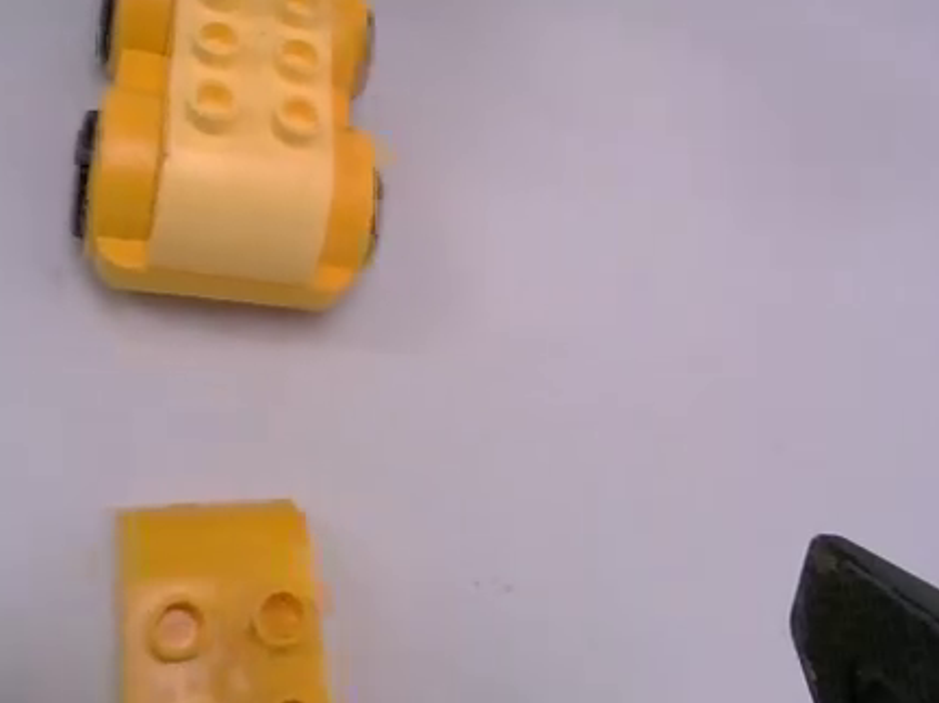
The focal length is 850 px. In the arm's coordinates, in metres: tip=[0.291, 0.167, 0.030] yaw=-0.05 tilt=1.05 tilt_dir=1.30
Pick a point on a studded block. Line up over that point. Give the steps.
Studded block: pixel (226, 647)
Where the gripper would land: (277, 653)
Error right in the picture ≈ -0.007 m
Error up in the picture ≈ 0.001 m
Picture right, in the arm's axes = (cos(yaw), sin(yaw)) = (cos(-0.05), sin(-0.05)) = (0.999, -0.050)
Picture up, in the arm's axes = (-sin(yaw), cos(yaw)) = (0.050, 0.999)
Move = error right * picture right + error up * picture up = -0.007 * (0.999, -0.050) + 0.001 * (0.050, 0.999) = (-0.007, 0.001) m
New position = tip + move = (0.291, 0.167) + (-0.007, 0.001) = (0.284, 0.168) m
Length of the move = sqrt((-0.007)^2 + 0.001^2) = 0.007 m
Lined up before the move (within 0.02 m)? 0.007 < 0.02, so yes
